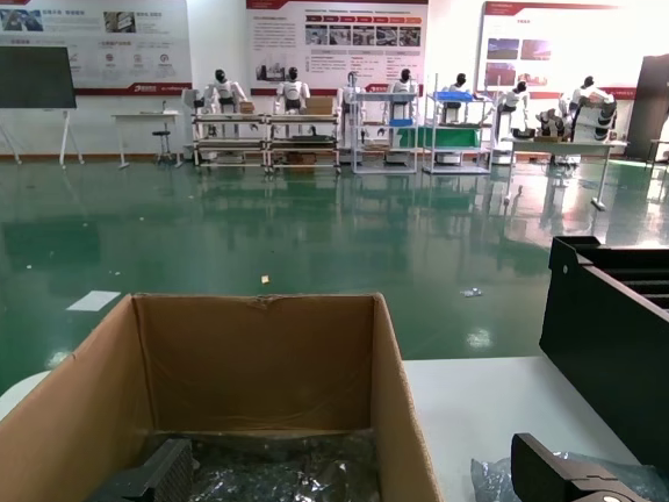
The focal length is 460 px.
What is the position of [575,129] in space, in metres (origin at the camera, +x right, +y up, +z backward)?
(2.413, 1.215, -4.533)

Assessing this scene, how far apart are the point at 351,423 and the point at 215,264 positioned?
2945mm

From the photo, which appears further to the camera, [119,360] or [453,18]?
[453,18]

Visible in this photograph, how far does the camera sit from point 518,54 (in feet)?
22.471

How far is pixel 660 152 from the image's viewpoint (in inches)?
260.01

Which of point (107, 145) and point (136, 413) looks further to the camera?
point (107, 145)

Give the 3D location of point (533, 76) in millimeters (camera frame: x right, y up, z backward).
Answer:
(3052, 2678, -6952)

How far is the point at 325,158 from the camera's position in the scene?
7.123 metres

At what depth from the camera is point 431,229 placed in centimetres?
415.4

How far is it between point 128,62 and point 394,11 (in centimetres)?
399.4

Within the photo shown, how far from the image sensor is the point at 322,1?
678.7 cm

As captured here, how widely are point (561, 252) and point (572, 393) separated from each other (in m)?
0.175

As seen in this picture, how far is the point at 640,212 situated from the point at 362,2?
4800 mm

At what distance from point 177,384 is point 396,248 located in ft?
10.746

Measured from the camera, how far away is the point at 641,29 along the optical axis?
6.786 metres

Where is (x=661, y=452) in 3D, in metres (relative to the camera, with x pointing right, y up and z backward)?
(0.306, -0.189, -0.418)

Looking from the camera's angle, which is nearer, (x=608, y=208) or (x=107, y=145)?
(x=608, y=208)

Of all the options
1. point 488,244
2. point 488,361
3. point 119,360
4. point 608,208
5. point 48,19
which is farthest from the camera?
point 48,19

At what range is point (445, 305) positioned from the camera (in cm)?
271.2

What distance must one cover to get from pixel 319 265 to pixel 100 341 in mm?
2927

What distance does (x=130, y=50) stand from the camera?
21.504 feet

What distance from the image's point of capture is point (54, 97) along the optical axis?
19.123ft

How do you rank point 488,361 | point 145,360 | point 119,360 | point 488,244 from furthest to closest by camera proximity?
point 488,244
point 488,361
point 145,360
point 119,360
